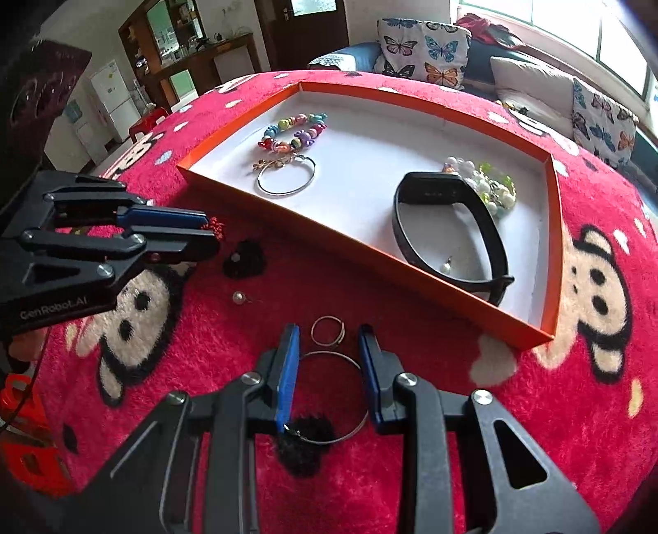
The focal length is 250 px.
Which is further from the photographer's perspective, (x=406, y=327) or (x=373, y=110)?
(x=373, y=110)

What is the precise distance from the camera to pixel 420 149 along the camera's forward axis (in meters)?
0.196

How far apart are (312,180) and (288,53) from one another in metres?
2.534

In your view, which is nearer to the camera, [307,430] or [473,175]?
[307,430]

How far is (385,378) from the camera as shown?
0.080m

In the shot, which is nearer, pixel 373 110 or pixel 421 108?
pixel 421 108

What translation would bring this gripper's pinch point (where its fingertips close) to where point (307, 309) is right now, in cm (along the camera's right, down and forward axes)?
(-1.3, -1.4, 0.7)

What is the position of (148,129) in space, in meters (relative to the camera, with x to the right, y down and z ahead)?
(-1.438, -1.108, 1.384)

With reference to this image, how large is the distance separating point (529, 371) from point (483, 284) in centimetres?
6.1

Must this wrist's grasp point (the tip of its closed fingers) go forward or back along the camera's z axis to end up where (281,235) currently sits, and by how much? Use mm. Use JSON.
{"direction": "forward", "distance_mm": 34}

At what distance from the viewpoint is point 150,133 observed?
36.6 cm

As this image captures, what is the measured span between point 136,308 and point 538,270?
0.286 metres

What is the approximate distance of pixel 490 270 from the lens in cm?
13.3

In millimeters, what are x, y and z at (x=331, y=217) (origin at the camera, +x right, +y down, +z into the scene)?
(1, -35, 167)

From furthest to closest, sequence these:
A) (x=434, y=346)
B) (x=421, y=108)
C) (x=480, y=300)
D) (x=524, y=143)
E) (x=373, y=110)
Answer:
(x=373, y=110)
(x=421, y=108)
(x=524, y=143)
(x=434, y=346)
(x=480, y=300)

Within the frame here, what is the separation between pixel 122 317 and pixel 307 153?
0.687 feet

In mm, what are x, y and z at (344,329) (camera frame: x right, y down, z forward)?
(8, 32, 128)

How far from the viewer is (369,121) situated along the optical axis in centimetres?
22.9

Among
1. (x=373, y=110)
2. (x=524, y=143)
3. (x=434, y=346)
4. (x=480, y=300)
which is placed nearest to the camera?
(x=480, y=300)

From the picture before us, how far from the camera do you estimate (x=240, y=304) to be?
5.55 inches

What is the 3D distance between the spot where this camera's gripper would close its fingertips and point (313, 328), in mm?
11

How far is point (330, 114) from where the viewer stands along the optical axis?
24.5cm

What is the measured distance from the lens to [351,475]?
0.287 ft

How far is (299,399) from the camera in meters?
0.112

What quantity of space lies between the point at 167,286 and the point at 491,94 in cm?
181.9

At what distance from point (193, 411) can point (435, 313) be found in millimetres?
121

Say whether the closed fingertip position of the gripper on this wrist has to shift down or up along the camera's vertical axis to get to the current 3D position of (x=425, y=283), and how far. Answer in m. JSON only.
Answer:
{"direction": "up", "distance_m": 0.030}
